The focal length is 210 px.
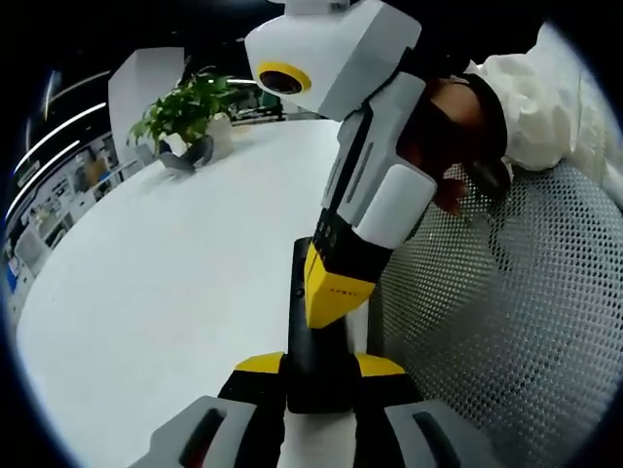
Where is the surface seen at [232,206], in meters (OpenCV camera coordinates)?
(-0.135, -0.067, 0.282)

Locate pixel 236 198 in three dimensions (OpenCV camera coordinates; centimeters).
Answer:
(-13.8, -8.4, 30.2)

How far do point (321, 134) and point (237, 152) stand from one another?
35.4cm

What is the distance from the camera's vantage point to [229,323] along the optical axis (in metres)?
0.143

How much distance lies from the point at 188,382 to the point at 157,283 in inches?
4.85

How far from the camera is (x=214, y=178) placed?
1.265 ft

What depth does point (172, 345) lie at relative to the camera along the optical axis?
12.1 centimetres

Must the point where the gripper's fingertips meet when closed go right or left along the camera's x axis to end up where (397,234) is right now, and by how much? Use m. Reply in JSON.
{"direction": "right", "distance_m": 0.028}

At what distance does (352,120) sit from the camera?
0.096 meters

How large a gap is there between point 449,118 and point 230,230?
0.795ft

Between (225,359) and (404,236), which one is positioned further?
(225,359)

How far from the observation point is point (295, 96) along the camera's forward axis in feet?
0.274

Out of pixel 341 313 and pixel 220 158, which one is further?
pixel 220 158

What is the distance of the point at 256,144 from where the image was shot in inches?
24.74

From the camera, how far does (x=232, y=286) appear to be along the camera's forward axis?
17.1cm

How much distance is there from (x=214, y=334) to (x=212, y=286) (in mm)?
52

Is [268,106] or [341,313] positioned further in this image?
[268,106]

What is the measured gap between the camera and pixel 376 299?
0.169 m

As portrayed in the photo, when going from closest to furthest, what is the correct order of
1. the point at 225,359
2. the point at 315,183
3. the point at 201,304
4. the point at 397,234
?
the point at 397,234 → the point at 225,359 → the point at 201,304 → the point at 315,183

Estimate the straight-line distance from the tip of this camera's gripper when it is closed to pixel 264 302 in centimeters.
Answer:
5.7

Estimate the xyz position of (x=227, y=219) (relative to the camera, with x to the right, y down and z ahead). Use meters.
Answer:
(-0.128, -0.042, 0.254)

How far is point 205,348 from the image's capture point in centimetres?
12.4

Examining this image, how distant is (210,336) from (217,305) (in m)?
0.030

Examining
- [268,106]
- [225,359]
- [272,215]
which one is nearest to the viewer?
[225,359]

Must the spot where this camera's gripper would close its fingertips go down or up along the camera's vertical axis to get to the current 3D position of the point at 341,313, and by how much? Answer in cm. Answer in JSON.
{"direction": "up", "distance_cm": 2.1}

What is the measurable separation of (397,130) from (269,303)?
0.147m

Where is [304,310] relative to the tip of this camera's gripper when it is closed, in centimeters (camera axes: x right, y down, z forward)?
(-0.9, -1.2, 0.5)
